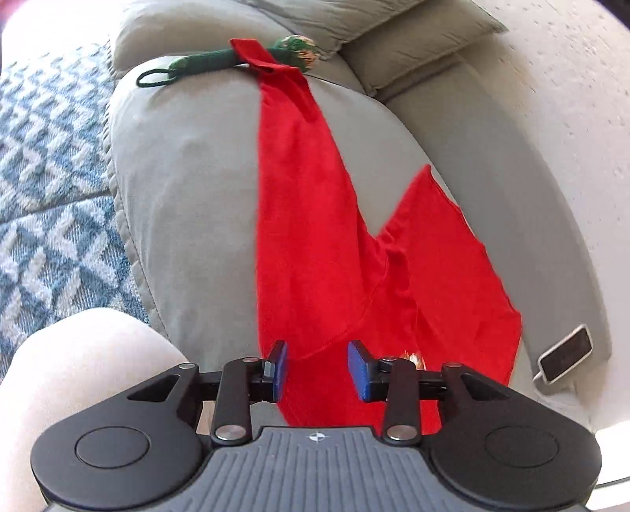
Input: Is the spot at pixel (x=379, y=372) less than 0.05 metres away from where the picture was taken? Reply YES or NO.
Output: NO
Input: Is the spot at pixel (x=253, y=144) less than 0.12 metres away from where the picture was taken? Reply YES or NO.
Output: NO
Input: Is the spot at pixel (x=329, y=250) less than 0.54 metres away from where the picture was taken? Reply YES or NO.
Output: YES
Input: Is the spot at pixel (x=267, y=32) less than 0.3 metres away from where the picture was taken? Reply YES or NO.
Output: NO
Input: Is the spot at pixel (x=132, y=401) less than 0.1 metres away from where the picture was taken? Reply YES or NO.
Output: YES
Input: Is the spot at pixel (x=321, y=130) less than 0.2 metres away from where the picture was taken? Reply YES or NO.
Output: NO
